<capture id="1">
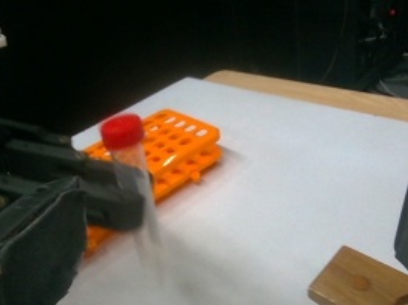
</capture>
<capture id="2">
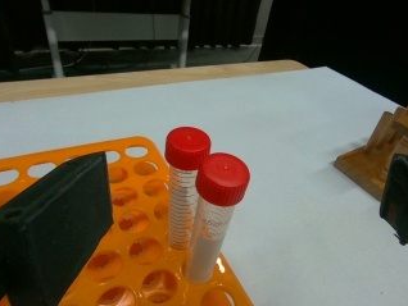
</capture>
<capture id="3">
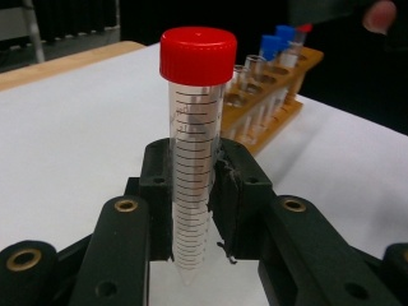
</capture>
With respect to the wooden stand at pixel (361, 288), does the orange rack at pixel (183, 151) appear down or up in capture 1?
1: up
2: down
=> 1
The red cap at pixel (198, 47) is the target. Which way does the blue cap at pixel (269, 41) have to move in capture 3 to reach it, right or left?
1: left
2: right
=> 1
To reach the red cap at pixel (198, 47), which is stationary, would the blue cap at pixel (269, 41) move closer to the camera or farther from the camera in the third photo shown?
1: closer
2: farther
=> 1
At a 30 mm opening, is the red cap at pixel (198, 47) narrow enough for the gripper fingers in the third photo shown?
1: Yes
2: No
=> 1
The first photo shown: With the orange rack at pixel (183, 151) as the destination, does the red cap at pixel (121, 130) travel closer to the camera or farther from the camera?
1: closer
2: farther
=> 2
